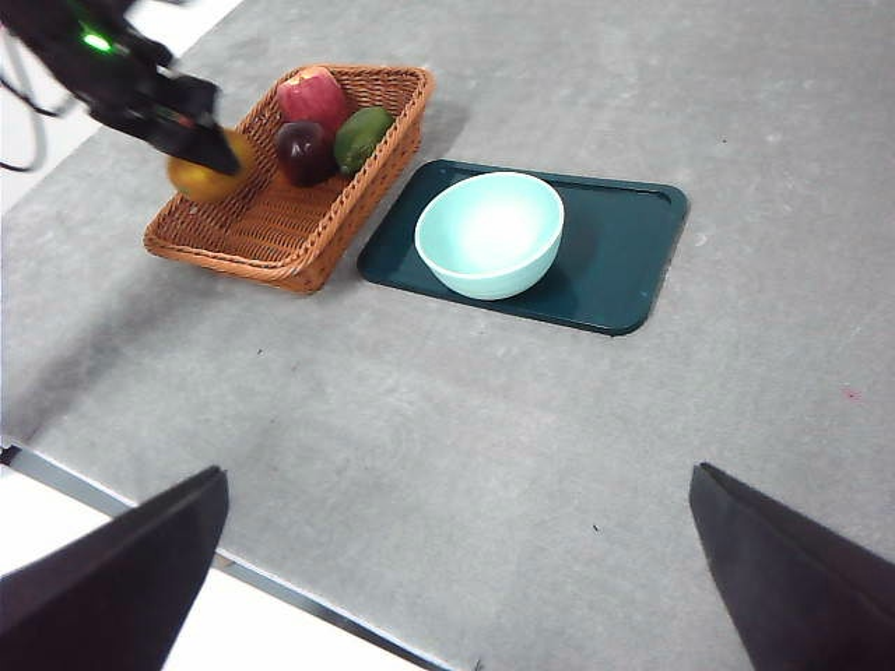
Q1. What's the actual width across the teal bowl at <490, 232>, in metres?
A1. 0.120 m

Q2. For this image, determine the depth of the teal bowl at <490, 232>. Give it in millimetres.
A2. 553 mm

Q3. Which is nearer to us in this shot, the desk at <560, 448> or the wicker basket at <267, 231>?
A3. the desk

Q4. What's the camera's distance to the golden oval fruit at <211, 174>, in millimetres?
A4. 566 mm

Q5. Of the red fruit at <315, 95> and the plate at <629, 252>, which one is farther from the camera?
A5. the red fruit

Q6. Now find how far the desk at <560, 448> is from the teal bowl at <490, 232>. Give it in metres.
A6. 0.209 m

